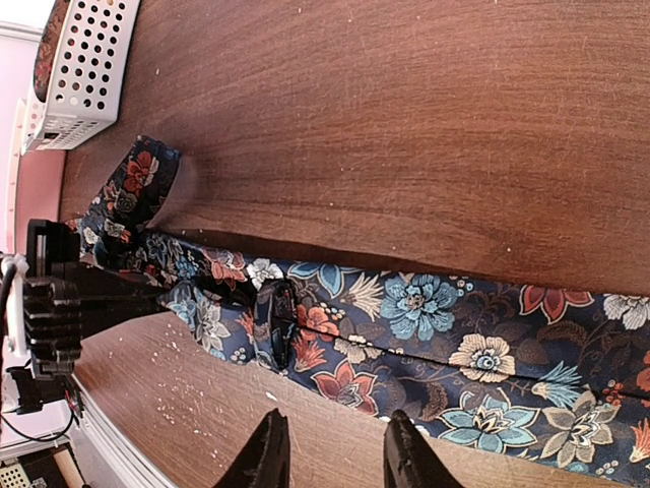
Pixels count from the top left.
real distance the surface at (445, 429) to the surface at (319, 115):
152mm
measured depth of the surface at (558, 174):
105mm
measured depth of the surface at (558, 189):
105mm
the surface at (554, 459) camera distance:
95mm
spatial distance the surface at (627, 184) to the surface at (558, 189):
28mm
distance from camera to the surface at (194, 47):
219mm
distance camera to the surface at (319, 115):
160mm
